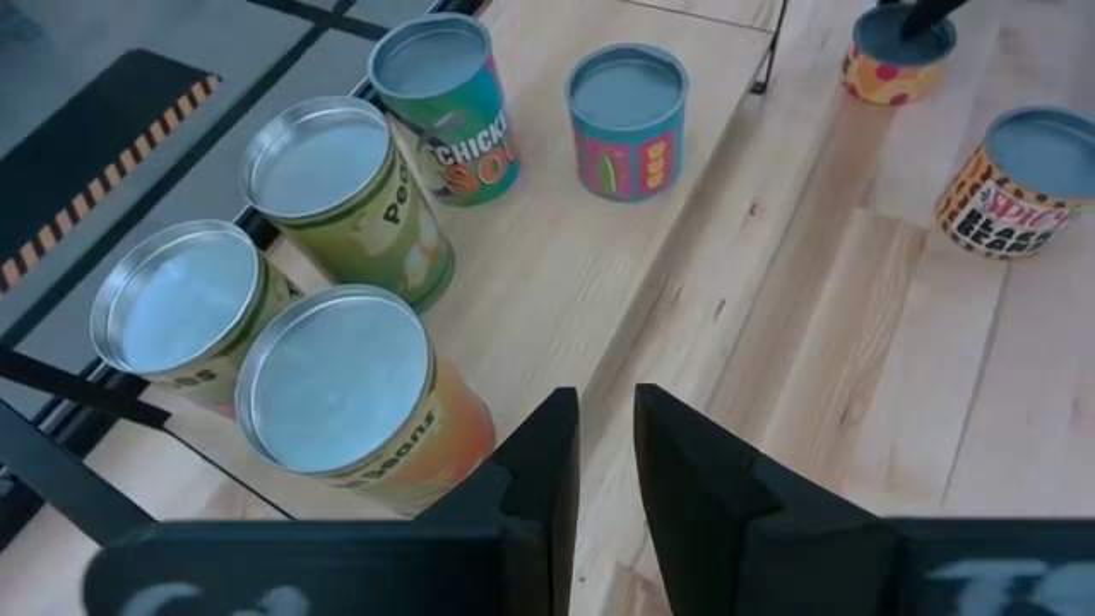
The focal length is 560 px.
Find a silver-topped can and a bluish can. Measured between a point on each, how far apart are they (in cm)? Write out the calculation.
Silver-topped can: at (195, 291), depth ≈ 21.8 cm
Bluish can: at (628, 79), depth ≈ 29.9 cm
Offset in the image plane ≈ 21.8 cm
Depth offset = 29.9 − 21.8 = 8.1 cm
Distance = √(offset in the image plane² + depth offset²) = √(21.8² + 8.1²) = 23.3 cm
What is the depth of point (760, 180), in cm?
37.6
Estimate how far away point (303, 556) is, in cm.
3.5
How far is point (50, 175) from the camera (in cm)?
182.3
